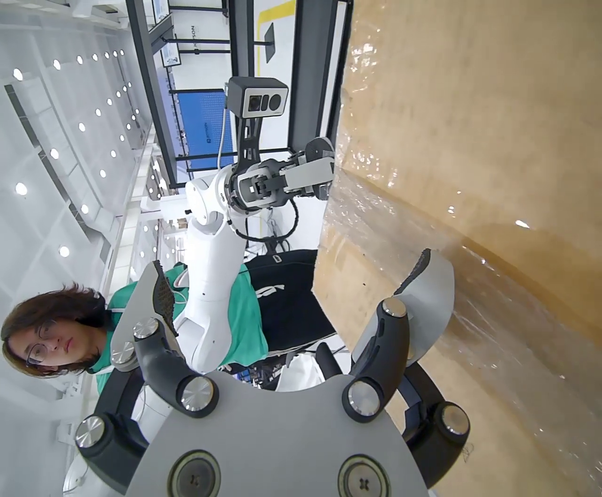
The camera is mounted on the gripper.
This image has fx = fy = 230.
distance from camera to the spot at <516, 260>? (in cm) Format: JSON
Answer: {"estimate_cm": 7.1}
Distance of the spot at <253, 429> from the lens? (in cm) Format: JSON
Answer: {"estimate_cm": 5.1}
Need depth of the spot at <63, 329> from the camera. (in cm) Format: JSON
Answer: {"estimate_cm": 54.3}
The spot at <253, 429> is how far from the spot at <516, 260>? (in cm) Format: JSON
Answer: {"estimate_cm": 9.6}
